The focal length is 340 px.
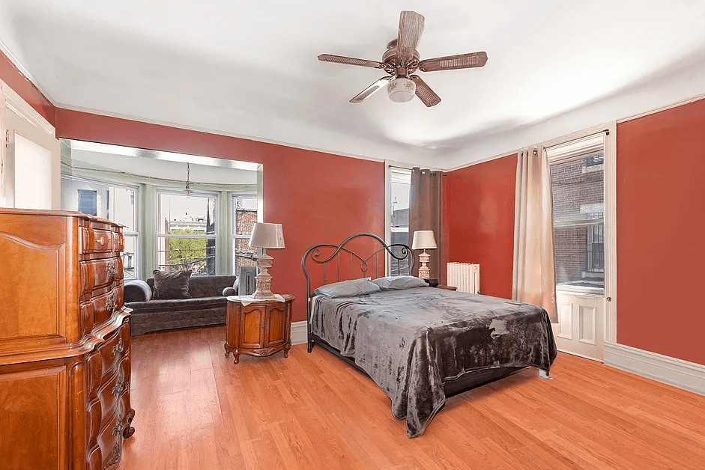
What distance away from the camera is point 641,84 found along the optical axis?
9.60 feet

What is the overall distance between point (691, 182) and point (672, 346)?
1.44 metres

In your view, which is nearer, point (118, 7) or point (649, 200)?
point (118, 7)

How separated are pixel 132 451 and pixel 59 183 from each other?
256 cm

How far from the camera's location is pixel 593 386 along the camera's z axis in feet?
8.64

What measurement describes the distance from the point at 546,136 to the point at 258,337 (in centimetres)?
402

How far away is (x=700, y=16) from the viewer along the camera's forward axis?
2035 millimetres

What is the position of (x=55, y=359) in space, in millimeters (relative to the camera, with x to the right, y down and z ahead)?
(-1111, 480, 1399)

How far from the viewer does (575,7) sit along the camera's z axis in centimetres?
205

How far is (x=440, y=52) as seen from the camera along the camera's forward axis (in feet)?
8.65

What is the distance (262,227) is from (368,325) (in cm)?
163

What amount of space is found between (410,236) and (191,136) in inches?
123

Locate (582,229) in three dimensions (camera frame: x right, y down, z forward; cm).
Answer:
(268, -6, 361)

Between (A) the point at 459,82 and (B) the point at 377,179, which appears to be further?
(B) the point at 377,179

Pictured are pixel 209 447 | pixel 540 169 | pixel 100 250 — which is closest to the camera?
pixel 100 250

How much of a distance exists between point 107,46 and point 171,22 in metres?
0.69

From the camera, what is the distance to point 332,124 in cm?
434

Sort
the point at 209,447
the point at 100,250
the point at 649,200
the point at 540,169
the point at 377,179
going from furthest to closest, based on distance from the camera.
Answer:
the point at 377,179, the point at 540,169, the point at 649,200, the point at 209,447, the point at 100,250

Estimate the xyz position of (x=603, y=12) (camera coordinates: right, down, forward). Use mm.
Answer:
(1642, -1447, 2075)

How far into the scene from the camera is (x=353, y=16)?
2291 millimetres

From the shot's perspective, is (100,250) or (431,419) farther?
(431,419)

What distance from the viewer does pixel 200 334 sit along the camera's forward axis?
489cm

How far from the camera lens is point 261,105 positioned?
3844 millimetres
